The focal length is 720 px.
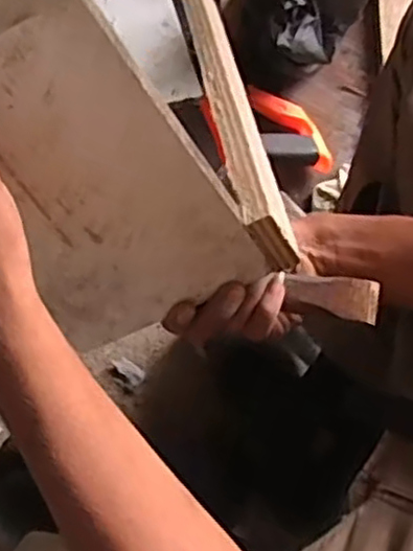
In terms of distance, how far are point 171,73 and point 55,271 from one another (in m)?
0.426

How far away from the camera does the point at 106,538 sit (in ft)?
0.968

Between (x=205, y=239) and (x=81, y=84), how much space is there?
0.136m

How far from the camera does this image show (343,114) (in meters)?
0.853

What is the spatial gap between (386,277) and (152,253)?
16.0 centimetres

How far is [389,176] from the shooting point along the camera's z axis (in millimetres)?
605

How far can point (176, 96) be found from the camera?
780mm

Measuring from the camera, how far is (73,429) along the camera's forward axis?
0.295 m

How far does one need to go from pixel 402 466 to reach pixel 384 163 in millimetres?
251

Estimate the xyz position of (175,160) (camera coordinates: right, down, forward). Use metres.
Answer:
(-0.018, -0.063, 0.390)

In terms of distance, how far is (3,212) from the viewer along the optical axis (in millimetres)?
301

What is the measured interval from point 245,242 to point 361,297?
87 millimetres

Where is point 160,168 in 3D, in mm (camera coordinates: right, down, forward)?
(-26, -59, 393)

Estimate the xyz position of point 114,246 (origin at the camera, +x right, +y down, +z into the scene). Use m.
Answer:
(-0.056, -0.018, 0.432)

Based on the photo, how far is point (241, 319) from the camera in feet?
1.580

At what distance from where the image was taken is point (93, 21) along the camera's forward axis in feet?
1.042

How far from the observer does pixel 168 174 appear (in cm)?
39.7
